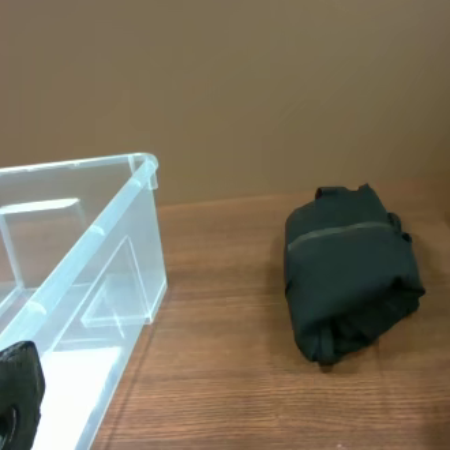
Input: L/R offset to the cloth at (353, 285) from the tips? Tell me briefly.
Output: From here, 62 millimeters right.
Input: Estimate the camera's range to the cloth at (353, 285). Tell me briefly.
Output: The depth is 319 millimeters.
